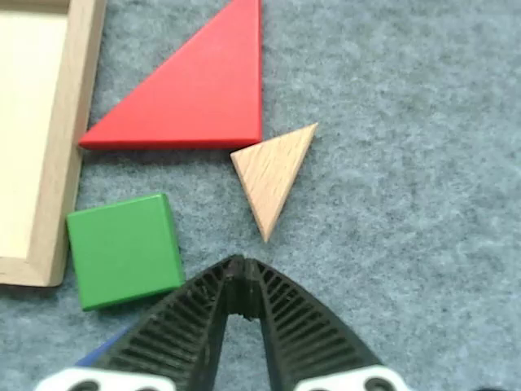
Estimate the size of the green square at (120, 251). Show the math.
True span: about 3.5 cm
Edge pixels: (74, 262), (176, 240)
Span in the image = sqrt((176 - 74)^2 + (262 - 240)^2) = 104 px
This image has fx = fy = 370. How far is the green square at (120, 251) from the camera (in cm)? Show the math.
Distance from the camera = focal length * true span / span in the image = 370 * 3.5 / 104 = 12.5 cm
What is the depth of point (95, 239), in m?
0.128
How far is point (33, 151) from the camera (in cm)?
14.0
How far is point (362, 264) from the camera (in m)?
0.137
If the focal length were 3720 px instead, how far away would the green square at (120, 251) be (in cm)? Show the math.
Distance from the camera = focal length * true span / span in the image = 3720 * 3.5 / 104 = 125.2 cm
